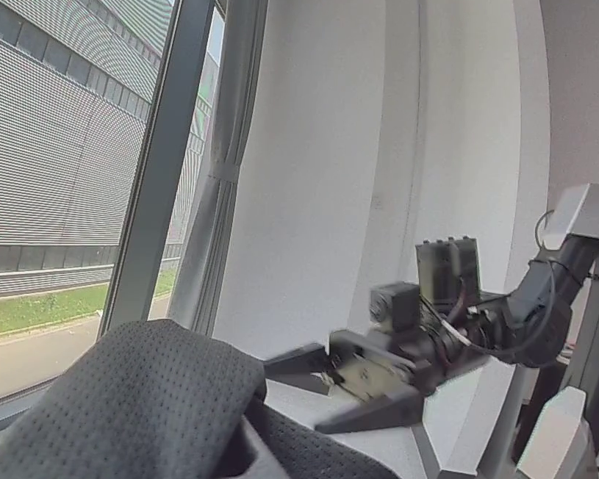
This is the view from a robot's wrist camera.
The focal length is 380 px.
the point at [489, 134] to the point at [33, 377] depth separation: 2.3 ft
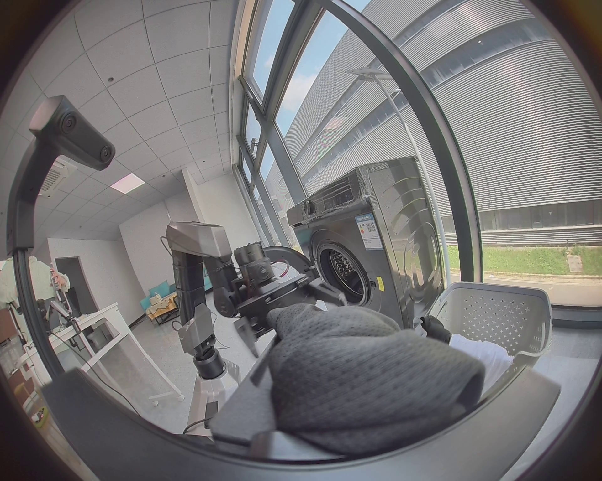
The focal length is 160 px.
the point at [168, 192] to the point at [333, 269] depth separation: 9.2 ft
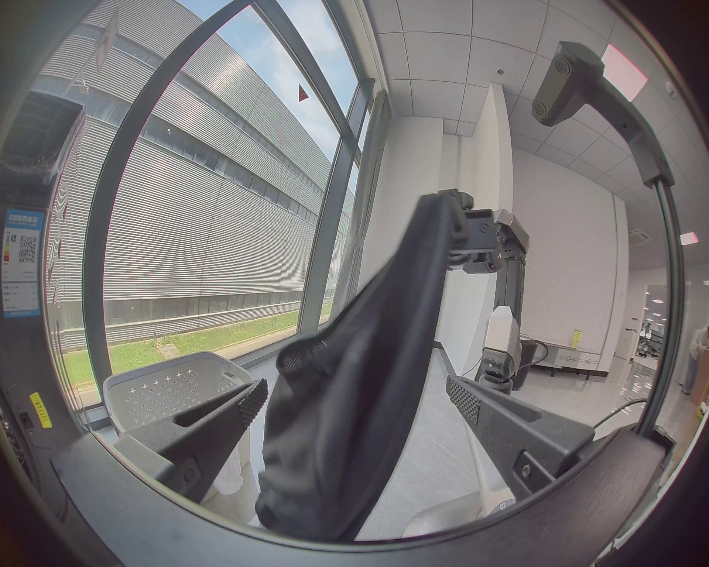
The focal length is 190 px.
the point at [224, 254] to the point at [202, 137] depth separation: 0.9 ft
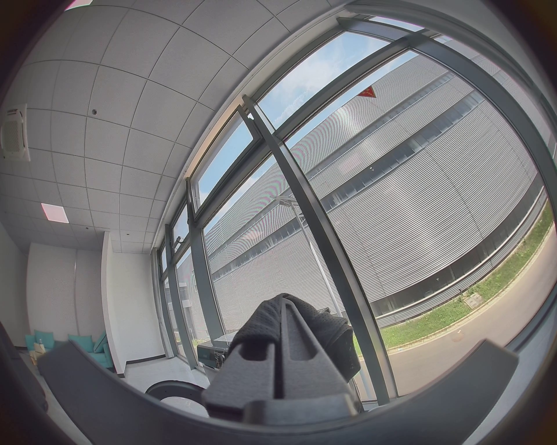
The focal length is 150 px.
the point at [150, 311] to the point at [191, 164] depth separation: 3.3 ft
